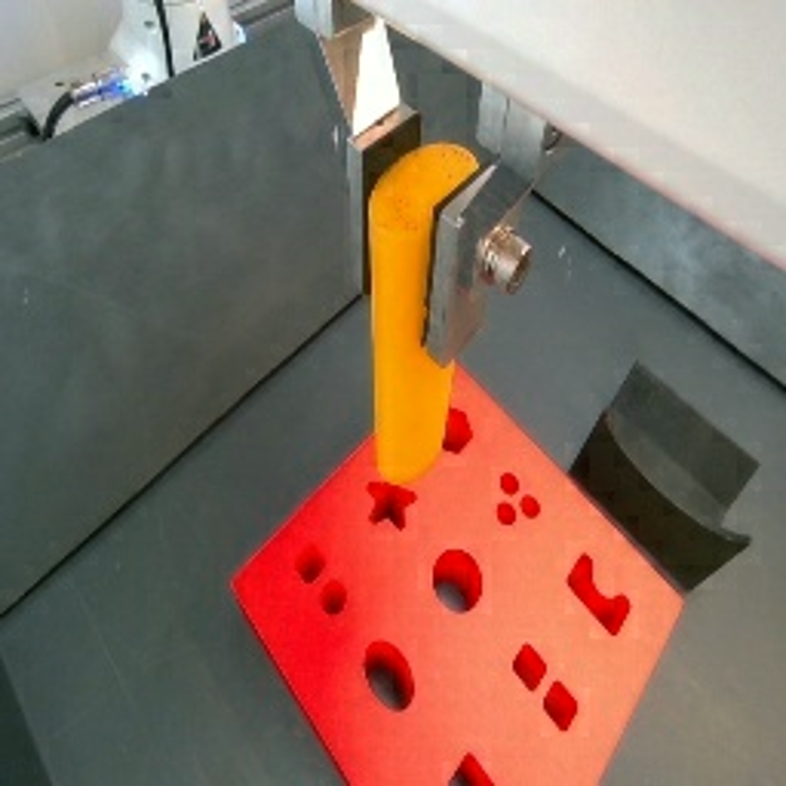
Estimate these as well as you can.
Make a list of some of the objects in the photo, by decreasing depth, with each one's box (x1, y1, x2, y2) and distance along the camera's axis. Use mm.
black curved block: [571, 365, 758, 590]; 437 mm
red board with holes: [233, 372, 682, 786]; 324 mm

